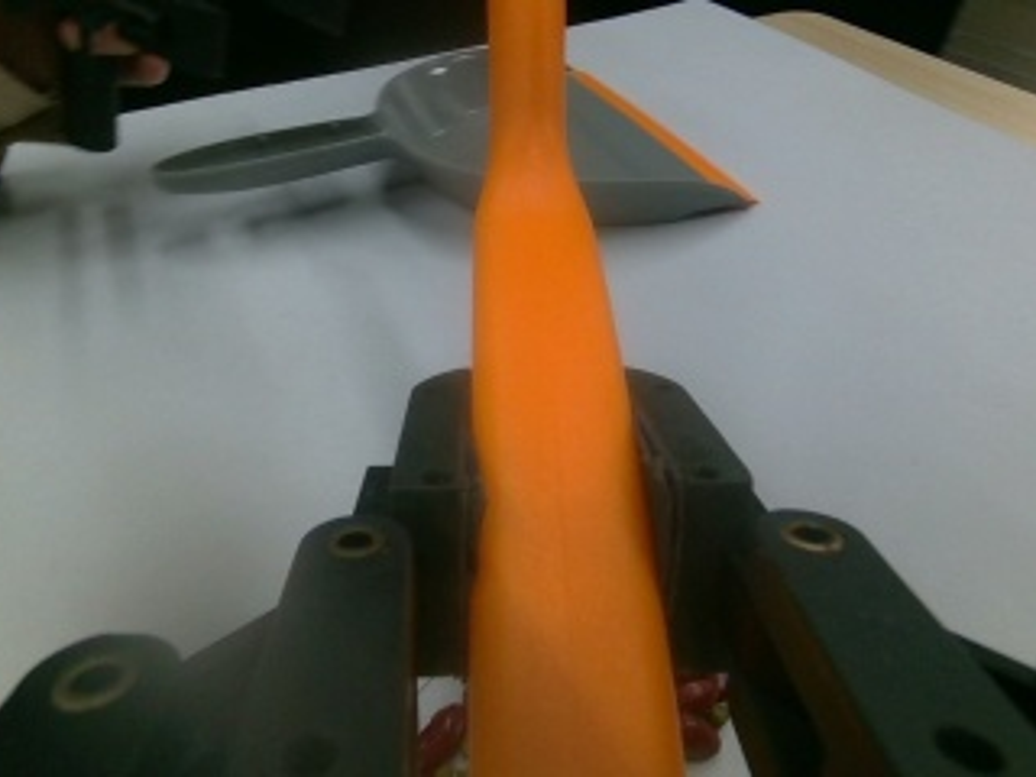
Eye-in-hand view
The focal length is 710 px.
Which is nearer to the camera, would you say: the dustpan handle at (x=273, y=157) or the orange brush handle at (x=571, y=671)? orange brush handle
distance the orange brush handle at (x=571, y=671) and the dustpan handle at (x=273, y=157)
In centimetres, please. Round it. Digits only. 29
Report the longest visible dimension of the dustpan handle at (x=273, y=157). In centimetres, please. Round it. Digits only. 10
